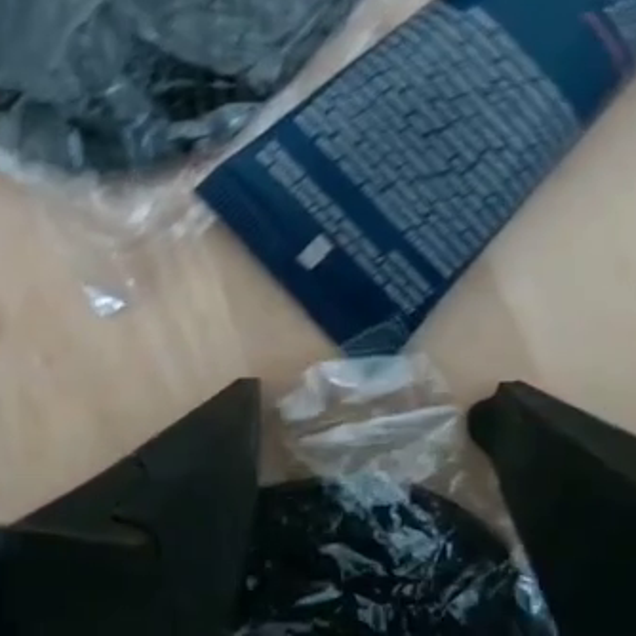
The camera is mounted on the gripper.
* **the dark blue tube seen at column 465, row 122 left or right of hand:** Right.
